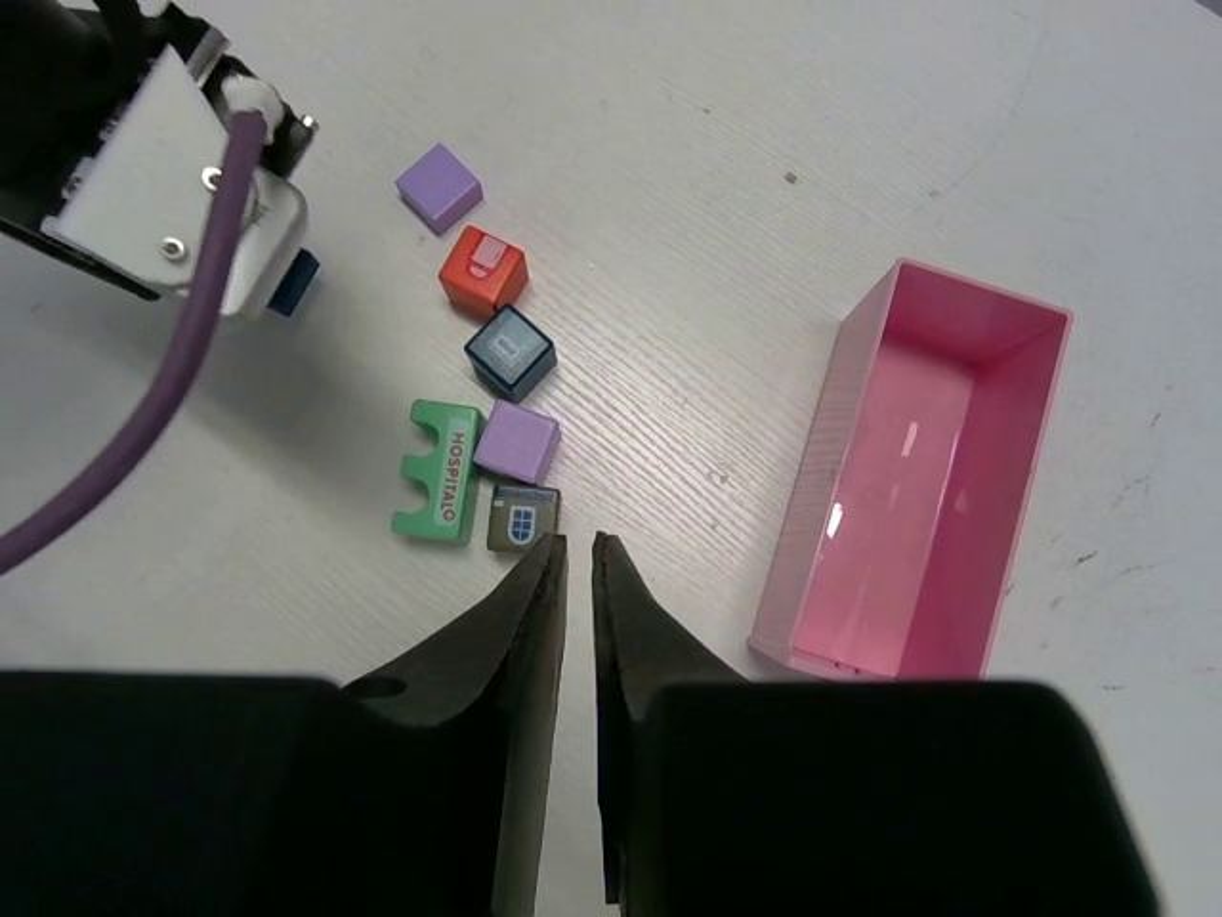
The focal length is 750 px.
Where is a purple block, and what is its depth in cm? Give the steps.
Pixel: (440, 186)
Opposite edges: (416, 164), (462, 215)
Apparent size = √((462 − 416)² + (215 − 164)²) = 69 px
Physical size ≈ 3.2 cm
Depth = focal length × physical size ÷ apparent size = 750 × 3.2 ÷ 69 = 34.8 cm
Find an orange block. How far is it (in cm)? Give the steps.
Pixel: (482, 276)
Opposite edges: (446, 258), (520, 295)
Apparent size = √((520 − 446)² + (295 − 258)²) = 83 px
Physical size ≈ 3.7 cm
Depth = focal length × physical size ÷ apparent size = 750 × 3.7 ÷ 83 = 33.4 cm
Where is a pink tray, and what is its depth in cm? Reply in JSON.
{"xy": [898, 543], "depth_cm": 35.2}
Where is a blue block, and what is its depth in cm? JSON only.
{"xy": [510, 354], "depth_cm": 33.2}
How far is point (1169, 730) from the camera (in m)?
0.346
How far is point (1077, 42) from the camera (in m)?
0.393
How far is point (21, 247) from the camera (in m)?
0.363
